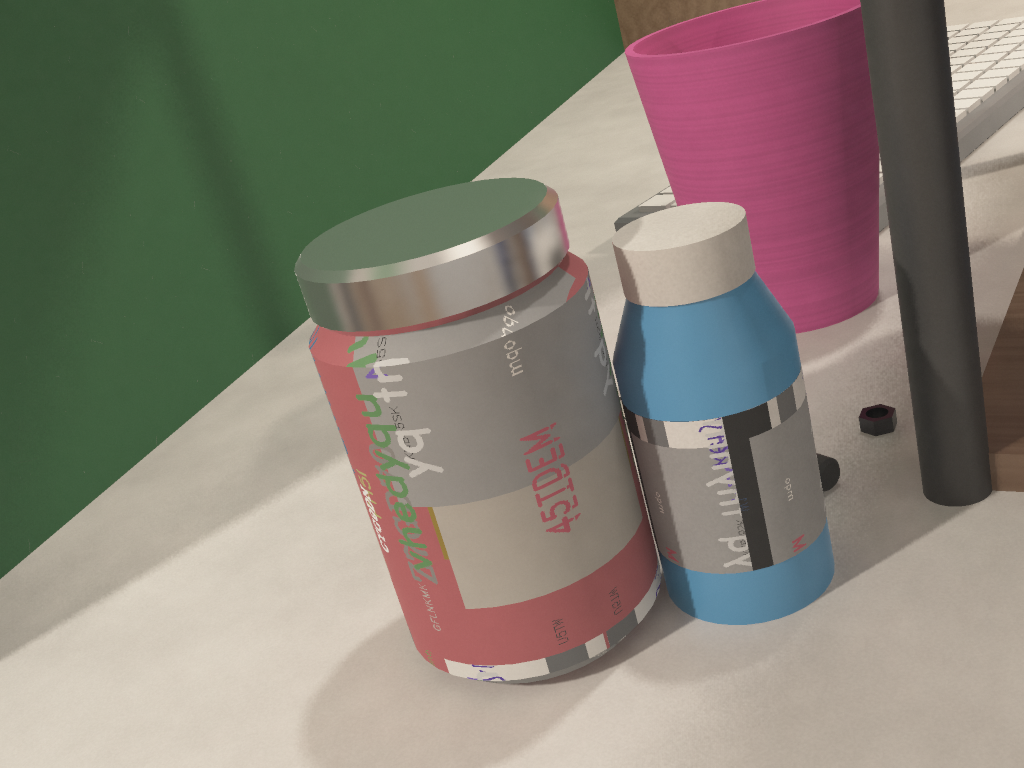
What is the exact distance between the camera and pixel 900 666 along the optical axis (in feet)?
0.797

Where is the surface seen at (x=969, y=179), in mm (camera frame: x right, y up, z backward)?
(209, 94, -516)

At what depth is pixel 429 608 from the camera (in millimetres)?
263

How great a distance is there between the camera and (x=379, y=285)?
22.7 cm

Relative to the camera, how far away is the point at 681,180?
0.403 metres

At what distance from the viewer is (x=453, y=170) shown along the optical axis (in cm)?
75.0

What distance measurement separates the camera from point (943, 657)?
0.242 metres

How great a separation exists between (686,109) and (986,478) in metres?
0.161

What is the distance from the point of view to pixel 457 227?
24.0 cm

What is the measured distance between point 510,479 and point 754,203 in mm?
187

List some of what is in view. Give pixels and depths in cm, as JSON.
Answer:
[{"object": "nut", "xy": [878, 420], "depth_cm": 33.0}, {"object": "bottle", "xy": [719, 419], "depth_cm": 24.6}]

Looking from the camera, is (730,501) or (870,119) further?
(870,119)

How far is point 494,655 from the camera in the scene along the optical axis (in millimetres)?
261

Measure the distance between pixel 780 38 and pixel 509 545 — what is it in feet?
0.658

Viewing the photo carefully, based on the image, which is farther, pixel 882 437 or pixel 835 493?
pixel 882 437

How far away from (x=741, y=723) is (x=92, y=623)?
0.211 metres

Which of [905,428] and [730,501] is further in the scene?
[905,428]

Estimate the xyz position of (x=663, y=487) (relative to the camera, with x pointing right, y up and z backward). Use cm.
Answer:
(3.5, -2.4, -26.2)
